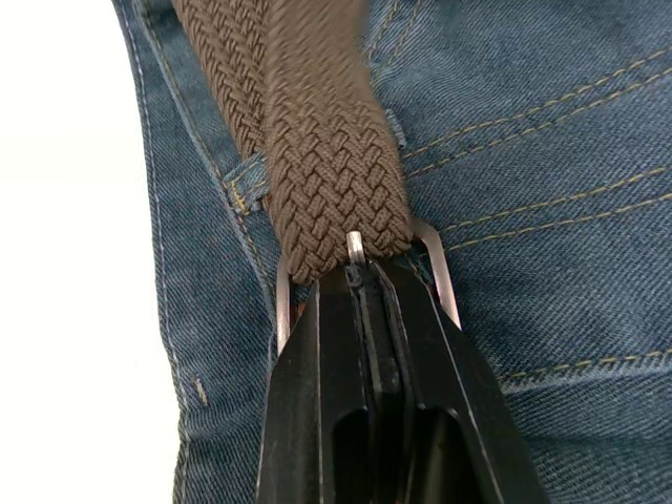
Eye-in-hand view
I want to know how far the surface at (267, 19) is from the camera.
About 11.2 centimeters.
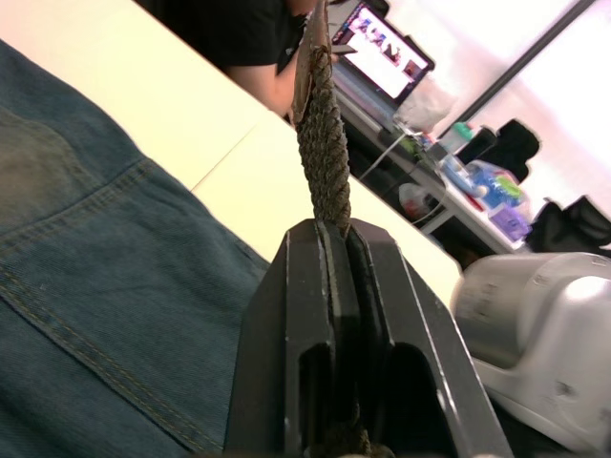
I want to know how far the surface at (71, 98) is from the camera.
About 29.7 centimeters.
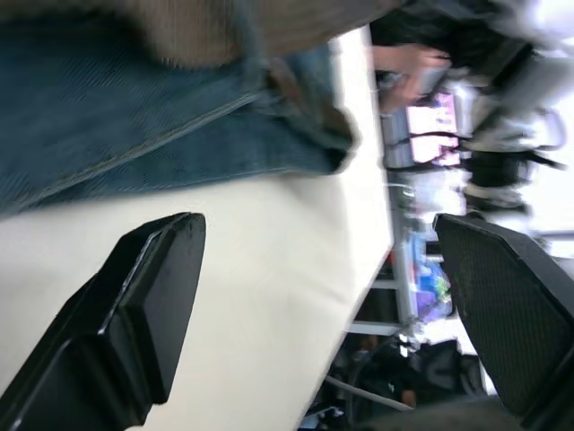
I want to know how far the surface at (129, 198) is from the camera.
About 13.5 centimeters.
